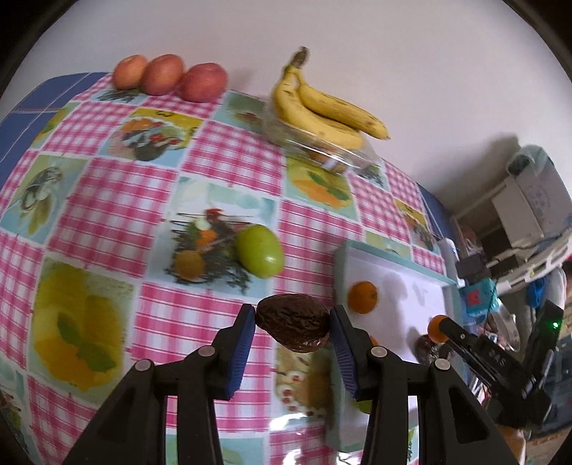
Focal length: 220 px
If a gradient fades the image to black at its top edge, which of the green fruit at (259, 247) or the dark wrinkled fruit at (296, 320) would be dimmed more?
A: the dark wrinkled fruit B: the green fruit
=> B
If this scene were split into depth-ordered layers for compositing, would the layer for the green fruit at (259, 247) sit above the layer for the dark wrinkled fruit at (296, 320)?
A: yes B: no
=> B
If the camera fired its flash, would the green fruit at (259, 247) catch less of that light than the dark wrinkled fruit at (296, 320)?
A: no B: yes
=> B
